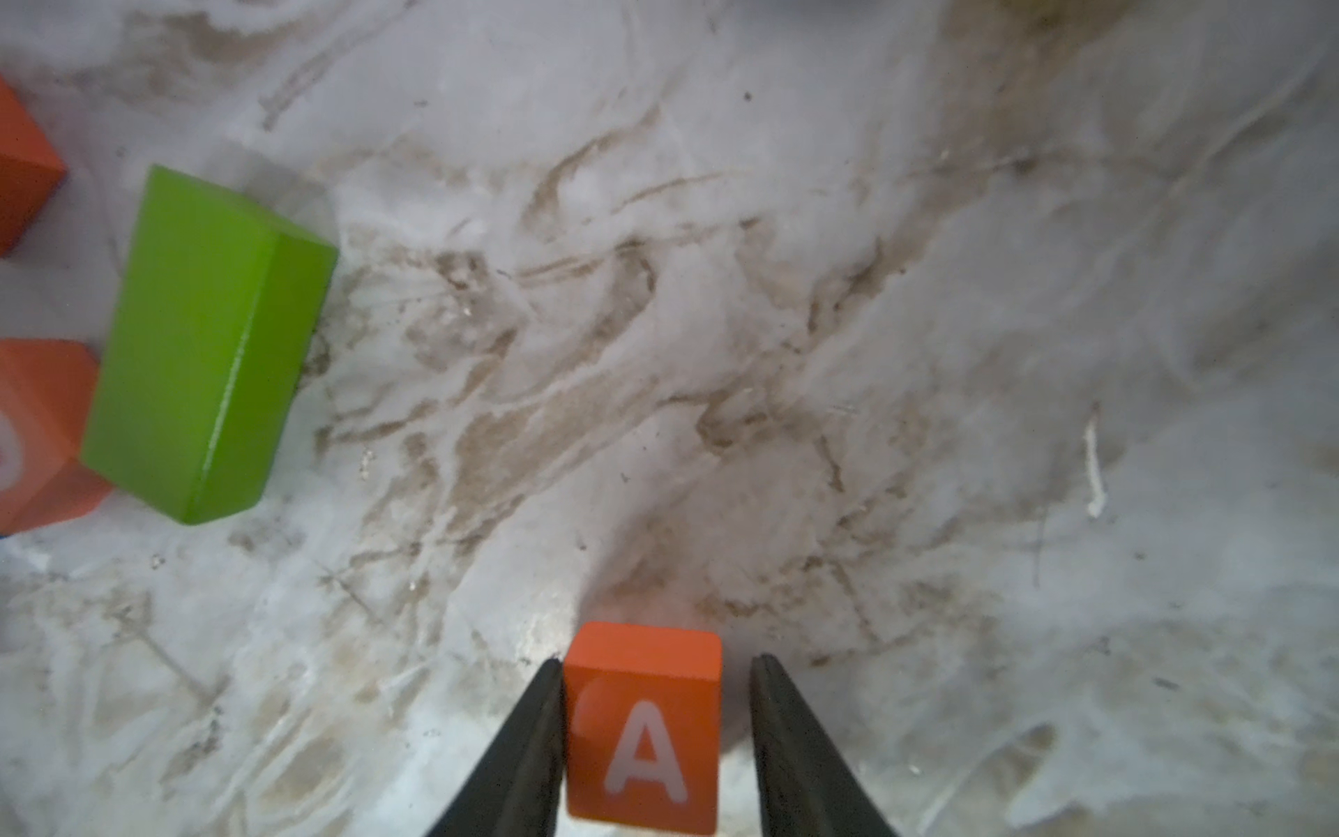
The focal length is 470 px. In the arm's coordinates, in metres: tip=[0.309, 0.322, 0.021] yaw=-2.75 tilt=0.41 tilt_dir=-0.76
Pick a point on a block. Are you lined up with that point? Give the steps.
Block: pixel (644, 732)
Where the gripper would land: (663, 684)
Gap right in the image ≈ 0.000 m
Gap up in the image ≈ 0.002 m
Image right, in the arm's axes = (cos(yaw), sin(yaw)) = (cos(-2.75), sin(-2.75)) = (-0.924, -0.382)
Image up, in the arm's axes = (-sin(yaw), cos(yaw)) = (0.382, -0.924)
Move = gap right × image right + gap up × image up = 0.000 × (-0.924, -0.382) + 0.002 × (0.382, -0.924) = (0.001, -0.002) m
New position = tip + move = (0.309, 0.322) + (0.001, -0.002) = (0.310, 0.320) m
Length of the move = √(0.001² + (-0.002)²) = 0.002 m
Lined up (within 0.02 m)? 0.002 < 0.02, so yes
